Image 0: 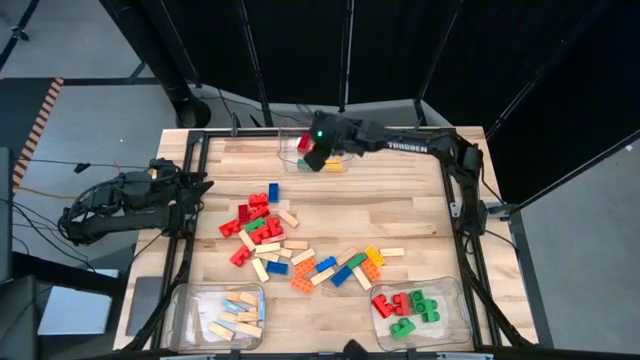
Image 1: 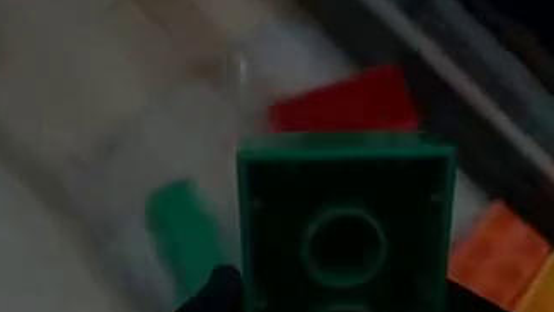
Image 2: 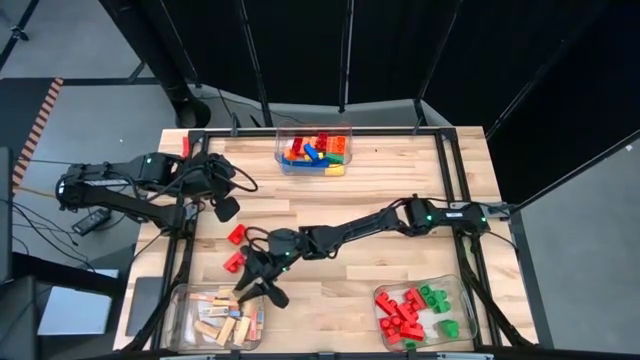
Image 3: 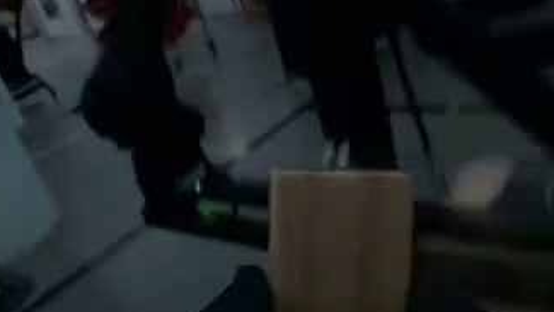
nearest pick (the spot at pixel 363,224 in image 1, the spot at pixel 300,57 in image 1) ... The spot at pixel 363,224 in image 1
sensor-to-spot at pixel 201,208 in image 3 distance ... 0.526 meters
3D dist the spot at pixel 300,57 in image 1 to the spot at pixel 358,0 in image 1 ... 0.041 meters
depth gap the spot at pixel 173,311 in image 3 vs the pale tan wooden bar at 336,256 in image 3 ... 1.716 meters
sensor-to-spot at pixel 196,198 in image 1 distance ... 0.225 meters
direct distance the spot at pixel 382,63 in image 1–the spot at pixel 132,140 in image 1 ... 0.132 meters
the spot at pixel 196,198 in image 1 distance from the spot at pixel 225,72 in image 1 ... 0.090 meters
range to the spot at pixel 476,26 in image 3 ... 0.286 meters
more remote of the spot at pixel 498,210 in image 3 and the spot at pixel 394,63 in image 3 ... The spot at pixel 498,210 in image 3
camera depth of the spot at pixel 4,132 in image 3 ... 2.462 meters
